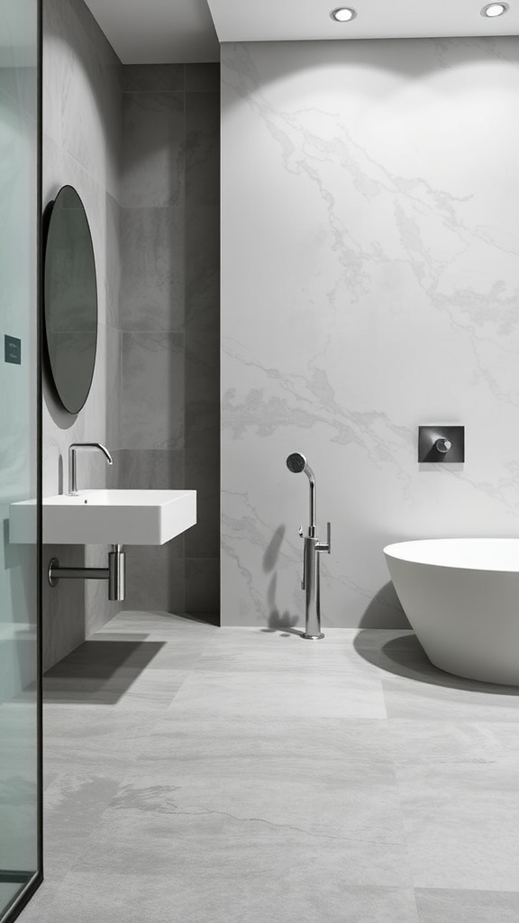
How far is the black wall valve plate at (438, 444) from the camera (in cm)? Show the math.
Edges: (417, 444), (464, 444)
Actual size ≈ 20.8 cm
Size in the image = 464 - 417 = 47 px
Focal length ≈ 860 px
Distance from the camera = focal length · actual size / size in the image = 860 · 20.8 / 47 = 380.6 cm
